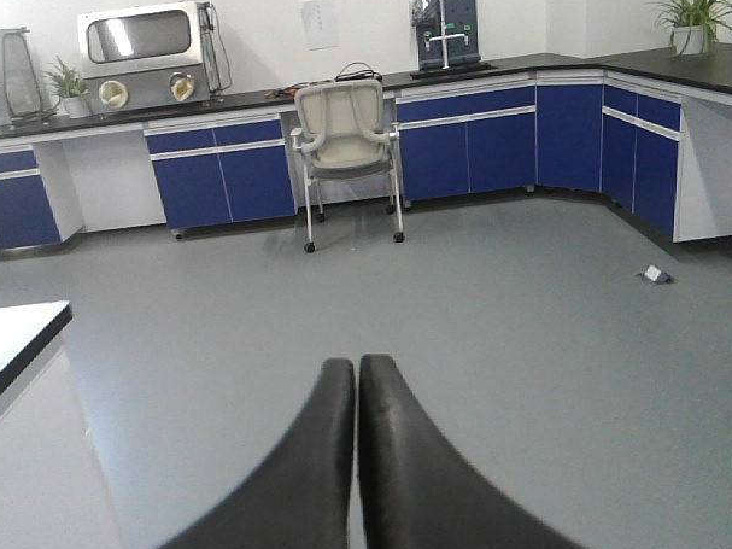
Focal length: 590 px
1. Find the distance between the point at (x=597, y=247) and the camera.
273cm
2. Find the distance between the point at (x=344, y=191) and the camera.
376cm
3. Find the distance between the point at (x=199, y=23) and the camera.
334cm
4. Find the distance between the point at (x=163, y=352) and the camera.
233cm
